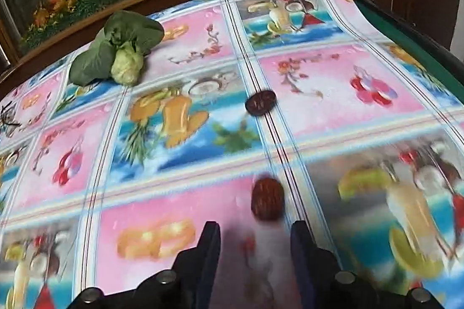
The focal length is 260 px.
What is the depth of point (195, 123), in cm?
19.8
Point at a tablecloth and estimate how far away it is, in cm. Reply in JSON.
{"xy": [194, 35], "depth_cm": 30.2}
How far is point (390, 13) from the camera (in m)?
0.290
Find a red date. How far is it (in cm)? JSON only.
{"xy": [267, 198], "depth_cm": 13.0}
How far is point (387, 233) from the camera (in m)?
0.121
